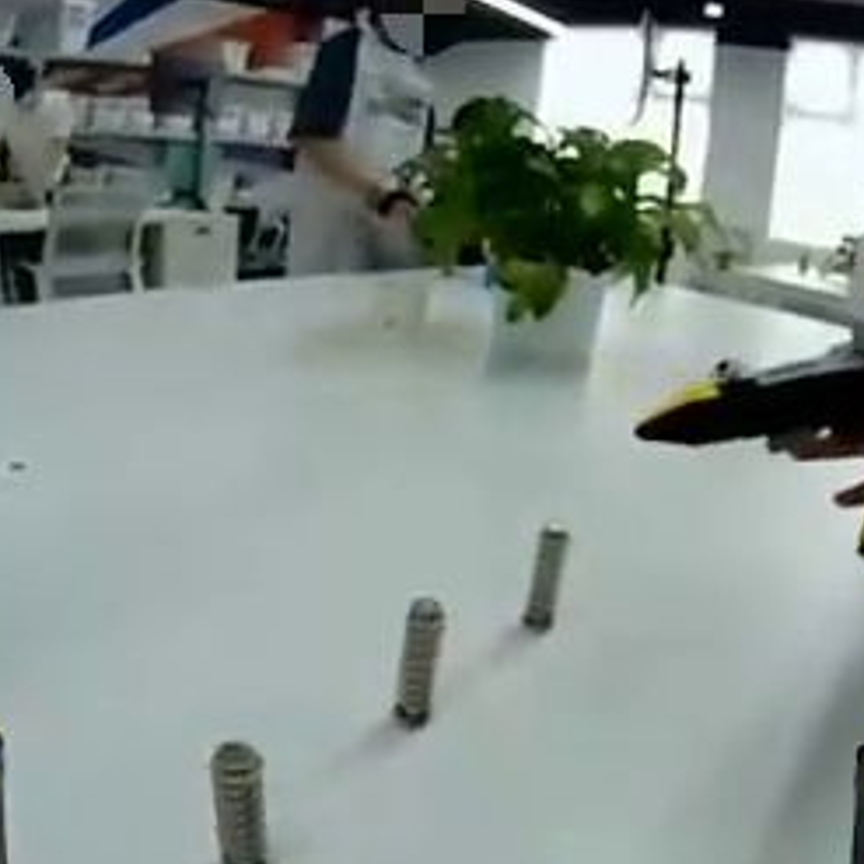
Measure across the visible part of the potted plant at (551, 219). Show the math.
Physical span ≈ 27.9 cm
Edge pixels: (457, 122), (608, 278)
Span in pixels = √((608 − 457)² + (278 − 122)²) = 217 px
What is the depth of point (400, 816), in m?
0.237
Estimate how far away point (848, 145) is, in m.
4.375
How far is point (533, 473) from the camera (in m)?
0.572
